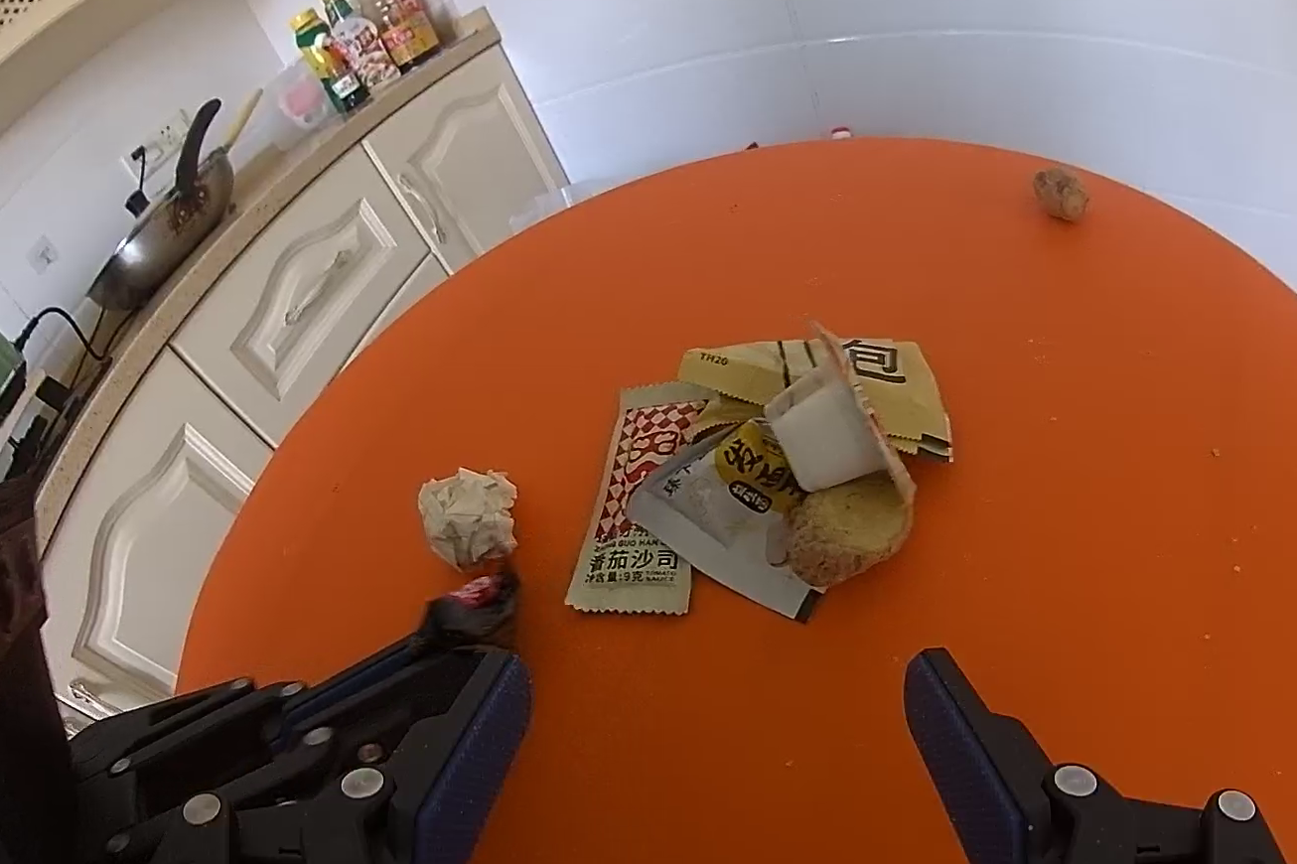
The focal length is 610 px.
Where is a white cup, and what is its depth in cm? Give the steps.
Pixel: (826, 434)
Edge pixels: (784, 453), (869, 410)
Size in the image = √((869 − 784)² + (453 − 410)²) = 95 px
True size ≈ 2.1 cm
Distance from the camera = focal length × true size ÷ size in the image = 610 × 2.1 ÷ 95 = 13.5 cm
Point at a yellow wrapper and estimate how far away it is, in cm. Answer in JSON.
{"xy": [886, 384], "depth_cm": 15.0}
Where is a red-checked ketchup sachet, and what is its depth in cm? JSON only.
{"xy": [632, 567], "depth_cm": 16.0}
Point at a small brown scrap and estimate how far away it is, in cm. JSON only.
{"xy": [1059, 192], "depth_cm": 18.4}
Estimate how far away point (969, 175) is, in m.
0.22
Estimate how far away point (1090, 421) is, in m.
0.14
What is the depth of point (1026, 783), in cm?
6.8
